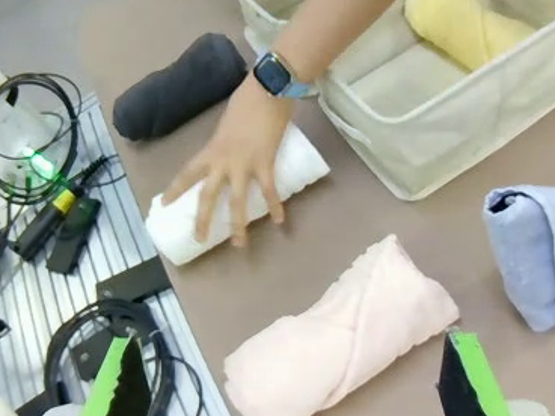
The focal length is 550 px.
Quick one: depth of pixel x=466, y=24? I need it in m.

0.616 m

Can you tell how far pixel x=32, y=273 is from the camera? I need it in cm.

95.5 cm

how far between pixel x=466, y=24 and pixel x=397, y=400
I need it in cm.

44.2 cm

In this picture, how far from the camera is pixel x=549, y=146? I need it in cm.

58.4 cm

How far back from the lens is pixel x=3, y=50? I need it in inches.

121.7 in

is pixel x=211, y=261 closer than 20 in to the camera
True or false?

False

